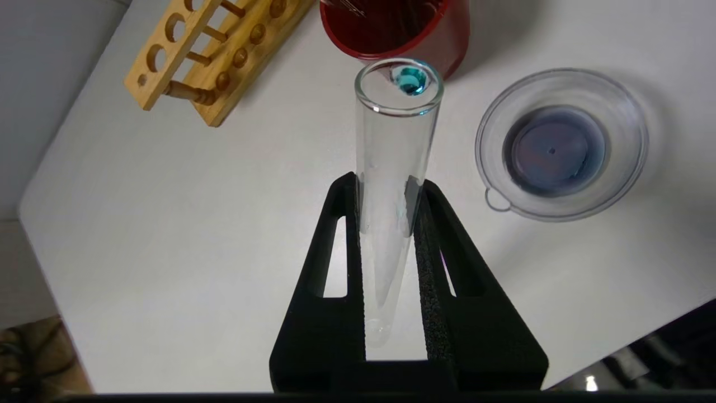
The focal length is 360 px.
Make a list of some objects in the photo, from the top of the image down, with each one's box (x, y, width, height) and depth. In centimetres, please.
red cup: [321, 0, 149, 79]; 19.6 cm
wooden test tube rack: [124, 0, 190, 126]; 34.9 cm
clear plastic bowl: [475, 68, 173, 154]; 23.9 cm

